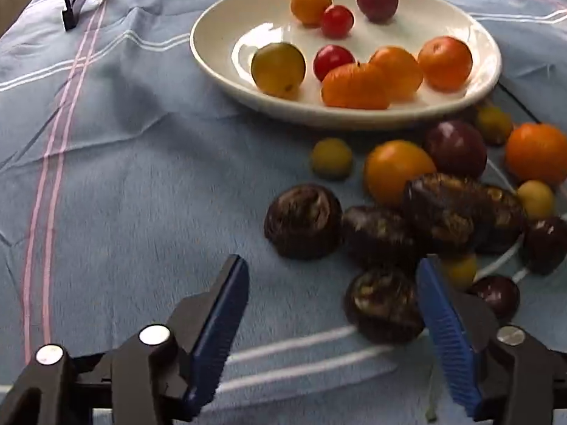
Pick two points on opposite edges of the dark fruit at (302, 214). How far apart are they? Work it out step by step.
Real size ≈ 3.6 cm
Edge pixels: (302, 185), (302, 259)
Size in pixels = 259 − 185 = 74 px
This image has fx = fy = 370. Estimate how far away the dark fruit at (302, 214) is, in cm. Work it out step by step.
Depth = focal length × real size ÷ size in pixels = 370 × 3.6 ÷ 74 = 18.0 cm
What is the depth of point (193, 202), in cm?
19.7
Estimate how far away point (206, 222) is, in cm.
18.9
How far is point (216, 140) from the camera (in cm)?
22.5
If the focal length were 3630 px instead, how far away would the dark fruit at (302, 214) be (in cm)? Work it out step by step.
Depth = focal length × real size ÷ size in pixels = 3630 × 3.6 ÷ 74 = 176.6 cm
